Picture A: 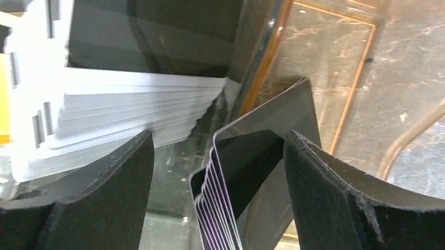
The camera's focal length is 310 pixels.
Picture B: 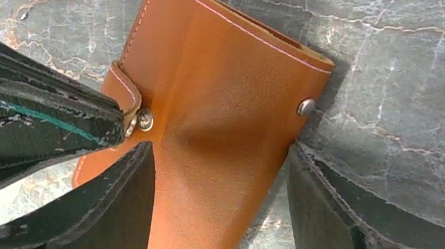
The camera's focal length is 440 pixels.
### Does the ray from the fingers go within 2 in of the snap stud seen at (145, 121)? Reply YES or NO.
YES

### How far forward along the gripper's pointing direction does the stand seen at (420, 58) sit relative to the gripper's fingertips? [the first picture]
2.1 in

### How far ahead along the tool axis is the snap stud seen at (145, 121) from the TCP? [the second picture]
0.6 in

